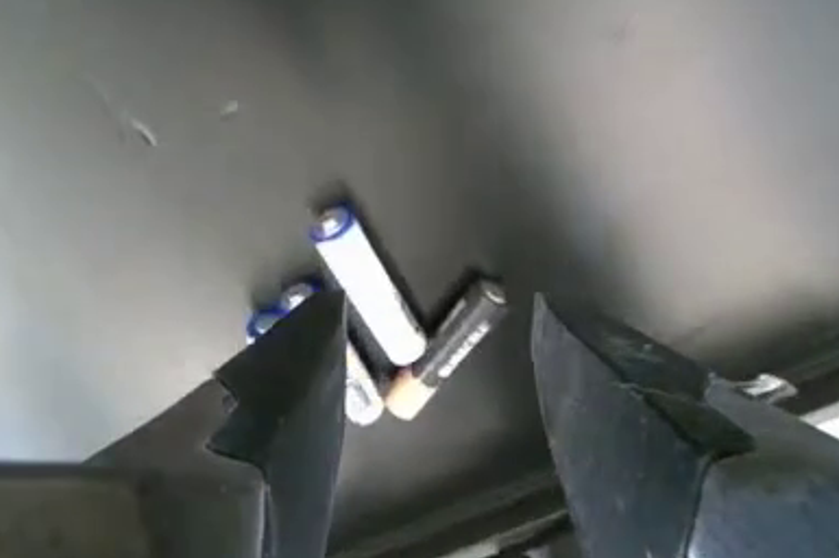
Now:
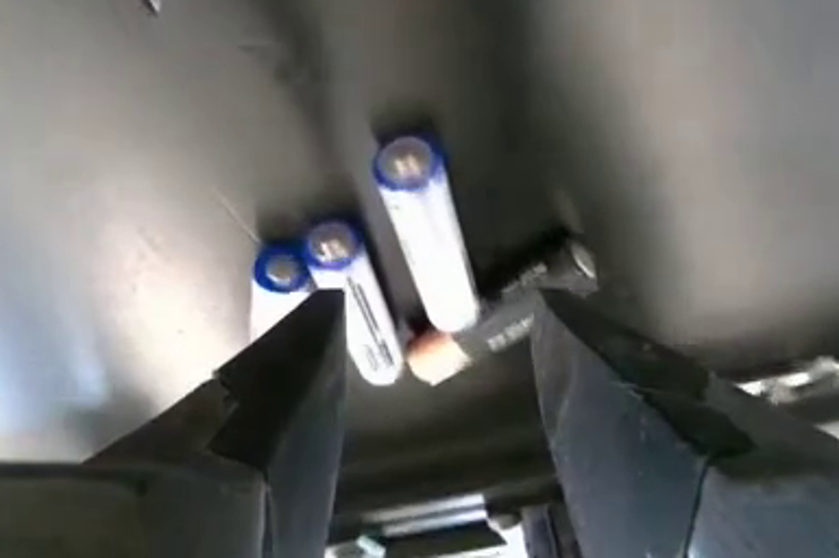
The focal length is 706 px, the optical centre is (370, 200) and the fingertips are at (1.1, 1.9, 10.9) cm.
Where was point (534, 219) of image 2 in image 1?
[455, 266]
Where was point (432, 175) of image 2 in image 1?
[353, 230]
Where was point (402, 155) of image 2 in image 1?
[327, 219]
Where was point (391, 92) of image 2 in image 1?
[316, 177]
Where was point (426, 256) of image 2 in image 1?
[367, 301]
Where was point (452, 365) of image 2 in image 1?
[420, 398]
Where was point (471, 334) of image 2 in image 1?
[427, 369]
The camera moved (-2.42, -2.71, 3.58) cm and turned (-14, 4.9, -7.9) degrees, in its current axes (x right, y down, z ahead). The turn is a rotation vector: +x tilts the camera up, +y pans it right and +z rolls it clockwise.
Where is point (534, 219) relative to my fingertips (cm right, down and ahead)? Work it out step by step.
In image 1: (455, 266)
Lens distortion: small
Without the rotation = (455, 266) rotated by (14, -4.9, 7.9) degrees = (397, 100)
Shift in x = 397 - 534 = -137 px
Pixels from centre = 397 - 370 = 27 px
Depth = (focal length · move right - pixels from centre · move ahead) / shift = (706 · (-2.42) - 27 · 3.58) / (-137) = (-1708.52 - 96.66) / (-137) = -1805.18 / (-137) = 13.2 cm
Right of the camera = (x - centre x) · depth / focal length = (534 - 370) · 13.2 / 706 = 3.1 cm
Down from the camera = (y - centre y) · depth / focal length = (219 - 200) · 13.2 / 706 = 0.4 cm
Offset = (right, down, depth) - fingertips = (3.1, 0.4, 13.2) - (1.1, 1.9, 10.9) = (2.0, -1.5, 2.3) cm
Between the fingers? no
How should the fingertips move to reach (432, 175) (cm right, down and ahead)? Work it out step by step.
In image 1: (353, 230)
Lens distortion: small
Without the rotation = (353, 230) rotated by (14, -4.9, 7.9) degrees = (299, 49)
Shift in x = 299 - 432 = -133 px
Pixels from centre = 299 - 370 = -71 px
Depth = (focal length · move right - pixels from centre · move ahead) / shift = (706 · (-2.42) - (-71) · 3.58) / (-133) = (-1708.52 - (-254.18)) / (-133) = -1454.34 / (-133) = 10.9 cm
Right of the camera = (x - centre x) · depth / focal length = (432 - 370) · 10.9 / 706 = 1.0 cm
Down from the camera = (y - centre y) · depth / focal length = (175 - 200) · 10.9 / 706 = -0.4 cm
Offset = (right, down, depth) - fingertips = (1.0, -0.4, 10.9) - (1.1, 1.9, 10.9) = (-0.1, -2.3, 0.0) cm
Between the fingers? no
